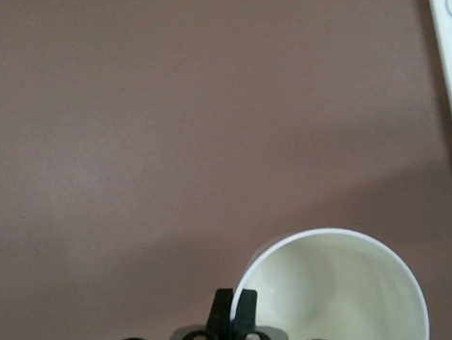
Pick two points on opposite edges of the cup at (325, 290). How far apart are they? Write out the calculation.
True size ≈ 7.7 cm
Endpoints: (250, 265), (429, 325)
Size in pixels = √((429 − 250)² + (325 − 265)²) = 189 px
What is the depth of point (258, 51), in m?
0.344
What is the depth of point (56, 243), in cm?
35.7
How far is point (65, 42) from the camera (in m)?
0.339
